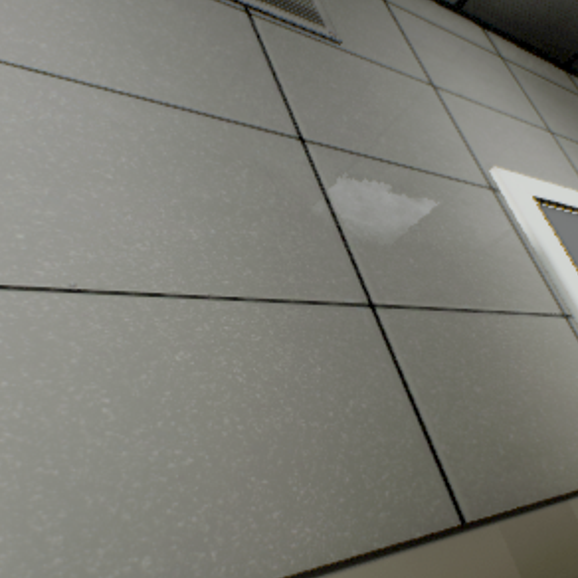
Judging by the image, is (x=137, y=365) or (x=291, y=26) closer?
(x=137, y=365)

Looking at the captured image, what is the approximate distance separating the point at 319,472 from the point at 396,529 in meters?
0.17

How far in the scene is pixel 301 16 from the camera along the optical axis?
1.97 m

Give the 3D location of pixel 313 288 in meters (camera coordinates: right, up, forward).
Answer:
(0.05, 0.00, 1.29)

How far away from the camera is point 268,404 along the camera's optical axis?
106 cm

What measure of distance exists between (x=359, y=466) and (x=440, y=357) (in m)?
0.41

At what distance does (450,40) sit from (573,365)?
163cm

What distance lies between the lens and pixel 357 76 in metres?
1.98

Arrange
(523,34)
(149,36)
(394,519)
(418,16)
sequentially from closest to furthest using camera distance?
(394,519)
(149,36)
(418,16)
(523,34)

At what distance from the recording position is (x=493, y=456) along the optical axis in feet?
4.30

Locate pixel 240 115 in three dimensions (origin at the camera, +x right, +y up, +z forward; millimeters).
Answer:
(-113, 405, 1493)

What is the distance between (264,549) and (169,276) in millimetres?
470

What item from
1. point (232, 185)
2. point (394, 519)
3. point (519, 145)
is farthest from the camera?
point (519, 145)

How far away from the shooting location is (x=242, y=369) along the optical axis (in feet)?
3.50

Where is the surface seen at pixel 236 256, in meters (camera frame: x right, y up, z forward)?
(-0.10, 0.06, 1.22)

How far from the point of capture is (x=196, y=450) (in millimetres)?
933

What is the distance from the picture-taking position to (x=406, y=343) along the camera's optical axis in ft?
4.46

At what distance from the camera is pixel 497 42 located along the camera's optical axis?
314cm

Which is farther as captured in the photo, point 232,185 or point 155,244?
point 232,185

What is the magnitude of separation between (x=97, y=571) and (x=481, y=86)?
243 cm

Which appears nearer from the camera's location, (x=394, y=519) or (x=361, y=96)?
(x=394, y=519)

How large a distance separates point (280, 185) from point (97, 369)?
2.19 ft

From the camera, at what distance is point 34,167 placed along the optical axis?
1.06 meters
